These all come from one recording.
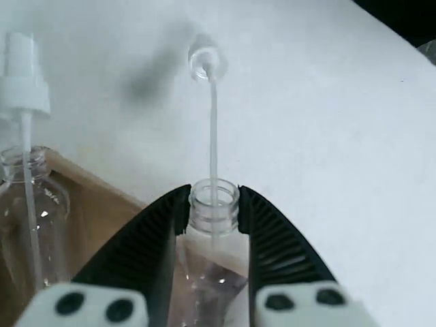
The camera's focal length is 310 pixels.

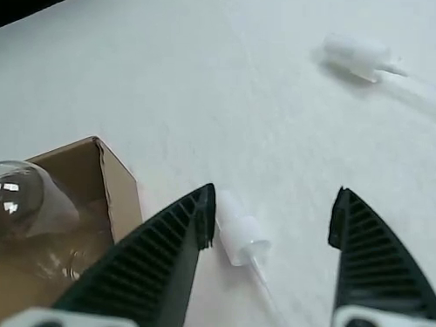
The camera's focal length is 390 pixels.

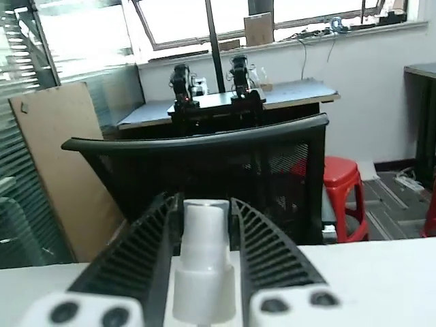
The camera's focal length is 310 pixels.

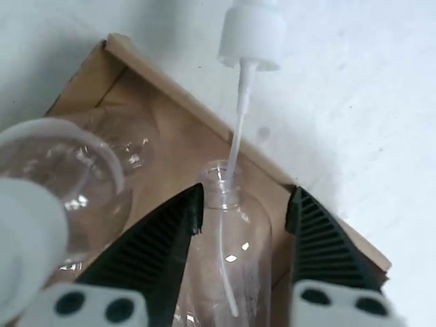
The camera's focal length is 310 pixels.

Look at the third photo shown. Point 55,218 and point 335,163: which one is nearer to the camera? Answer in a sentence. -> Pretty sure it's point 55,218.
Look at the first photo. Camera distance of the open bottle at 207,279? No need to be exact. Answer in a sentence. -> That's 19 cm.
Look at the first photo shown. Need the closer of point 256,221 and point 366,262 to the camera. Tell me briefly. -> Looks like point 256,221.
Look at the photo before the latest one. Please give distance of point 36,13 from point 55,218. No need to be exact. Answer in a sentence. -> It's about 82 cm.
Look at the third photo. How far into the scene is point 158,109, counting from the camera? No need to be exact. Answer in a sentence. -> It's roughly 199 cm from the lens.
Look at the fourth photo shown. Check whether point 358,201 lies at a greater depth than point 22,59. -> yep
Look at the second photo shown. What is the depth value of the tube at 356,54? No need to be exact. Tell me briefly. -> Somewhere near 28 cm.
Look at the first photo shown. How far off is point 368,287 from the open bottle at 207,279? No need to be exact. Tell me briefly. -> Around 14 cm, point to point.
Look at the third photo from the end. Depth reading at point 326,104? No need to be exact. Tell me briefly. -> Looks like 27 cm.
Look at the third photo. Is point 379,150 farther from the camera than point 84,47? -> yep
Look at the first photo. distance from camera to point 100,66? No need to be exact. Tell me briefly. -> 23 cm.
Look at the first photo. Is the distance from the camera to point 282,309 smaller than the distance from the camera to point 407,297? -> yep
